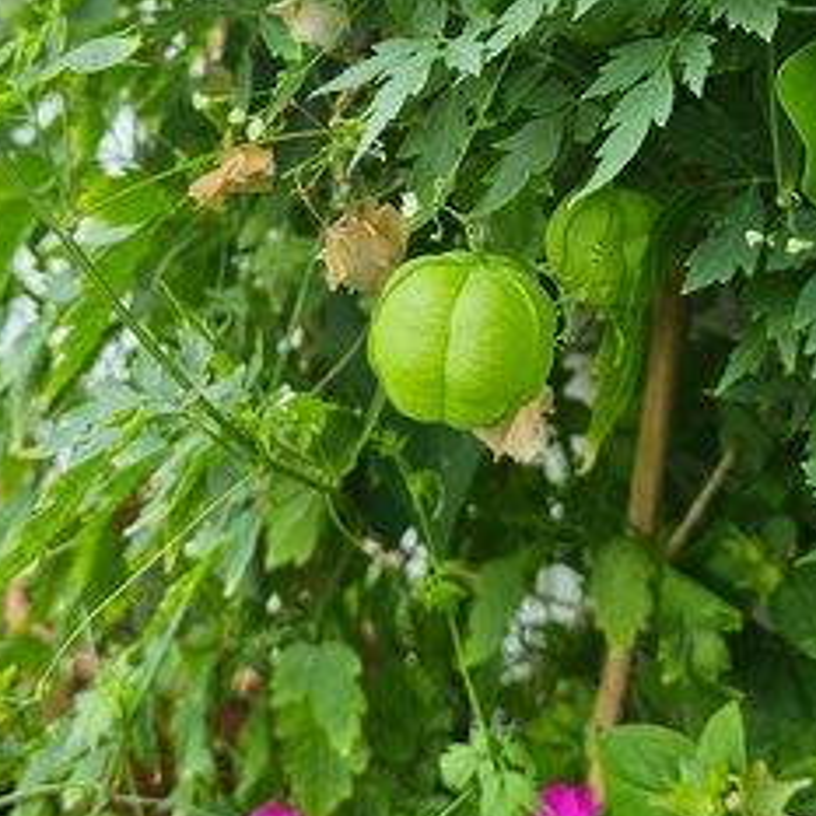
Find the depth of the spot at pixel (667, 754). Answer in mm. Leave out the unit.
532

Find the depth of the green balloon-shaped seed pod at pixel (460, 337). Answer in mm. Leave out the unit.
462

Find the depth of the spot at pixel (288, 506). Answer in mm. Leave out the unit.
628

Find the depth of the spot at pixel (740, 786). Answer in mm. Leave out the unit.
517

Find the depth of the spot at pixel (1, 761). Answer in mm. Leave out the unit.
641

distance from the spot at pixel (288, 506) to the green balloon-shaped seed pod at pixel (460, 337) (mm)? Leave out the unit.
176

